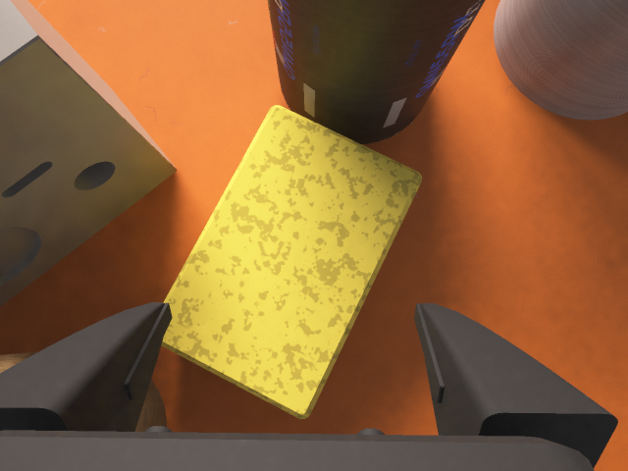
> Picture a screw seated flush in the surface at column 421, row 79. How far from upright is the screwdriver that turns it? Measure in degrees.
90
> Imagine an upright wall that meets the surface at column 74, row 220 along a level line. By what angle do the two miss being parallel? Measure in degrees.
0
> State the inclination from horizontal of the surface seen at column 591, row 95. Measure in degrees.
90
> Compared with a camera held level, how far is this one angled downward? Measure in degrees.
81
